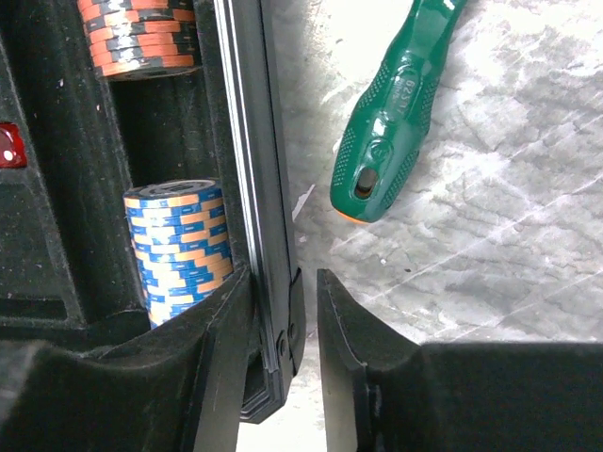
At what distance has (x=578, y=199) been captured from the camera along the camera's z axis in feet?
0.496

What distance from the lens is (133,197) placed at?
144 millimetres

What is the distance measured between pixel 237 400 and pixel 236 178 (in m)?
0.069

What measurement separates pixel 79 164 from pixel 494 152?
0.573ft

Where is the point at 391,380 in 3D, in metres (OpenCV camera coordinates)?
(0.009, 0.016, 0.041)

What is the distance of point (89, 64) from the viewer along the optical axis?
6.63 inches

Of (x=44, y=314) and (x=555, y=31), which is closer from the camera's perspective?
(x=555, y=31)

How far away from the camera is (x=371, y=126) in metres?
0.135

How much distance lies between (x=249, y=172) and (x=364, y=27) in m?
0.073

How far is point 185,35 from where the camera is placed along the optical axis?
12.6 centimetres

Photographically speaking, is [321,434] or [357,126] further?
[321,434]

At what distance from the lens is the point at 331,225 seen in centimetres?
17.7

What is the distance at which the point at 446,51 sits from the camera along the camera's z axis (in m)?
0.130

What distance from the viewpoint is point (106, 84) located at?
149mm

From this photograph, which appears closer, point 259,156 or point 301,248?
point 259,156

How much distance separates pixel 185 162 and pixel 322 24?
7.8 centimetres

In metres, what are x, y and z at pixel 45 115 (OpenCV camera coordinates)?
(-0.108, -0.047, 0.171)
